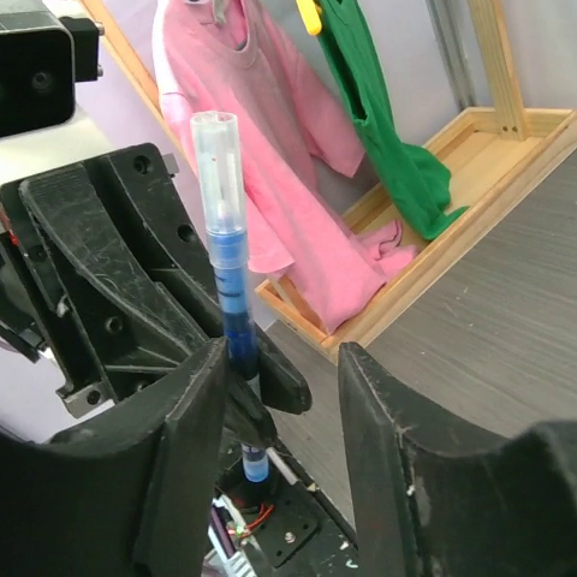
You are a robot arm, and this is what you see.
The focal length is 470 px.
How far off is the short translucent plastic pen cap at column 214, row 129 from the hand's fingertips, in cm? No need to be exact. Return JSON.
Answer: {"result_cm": 7}
